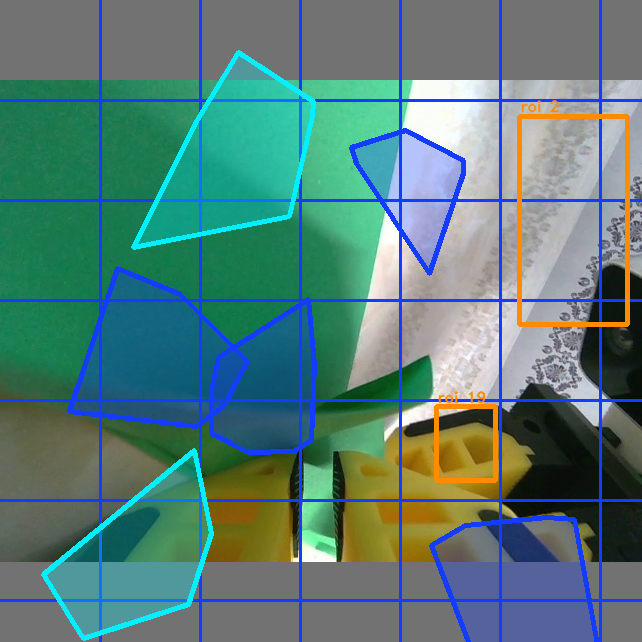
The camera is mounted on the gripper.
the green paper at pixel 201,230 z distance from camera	49 millimeters
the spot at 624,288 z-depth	103 millimeters
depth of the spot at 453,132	100 millimeters
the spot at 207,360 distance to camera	60 millimeters
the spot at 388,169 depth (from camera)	76 millimeters
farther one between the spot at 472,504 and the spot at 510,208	The spot at 510,208
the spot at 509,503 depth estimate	129 millimeters
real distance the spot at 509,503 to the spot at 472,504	79 millimeters
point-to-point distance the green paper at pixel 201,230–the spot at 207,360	21 millimeters
